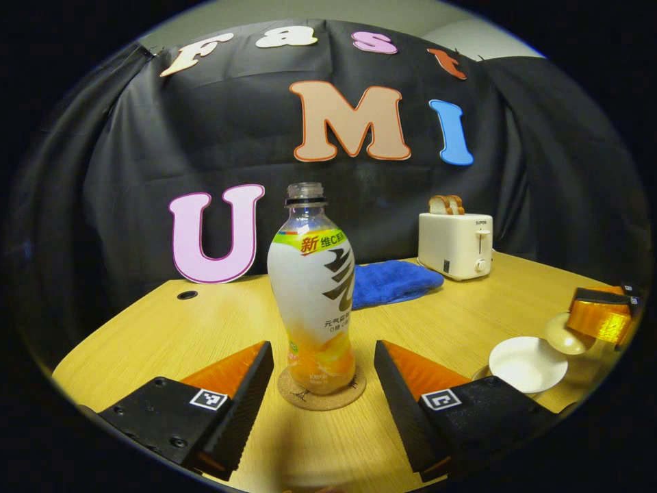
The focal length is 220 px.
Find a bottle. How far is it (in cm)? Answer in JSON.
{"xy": [312, 262], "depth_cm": 11.7}
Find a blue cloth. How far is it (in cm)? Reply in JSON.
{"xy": [394, 281], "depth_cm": 39.5}
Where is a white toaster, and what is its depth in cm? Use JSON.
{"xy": [454, 247], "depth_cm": 40.8}
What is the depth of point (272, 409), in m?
0.15
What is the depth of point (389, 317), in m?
0.32
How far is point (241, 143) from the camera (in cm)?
49.4
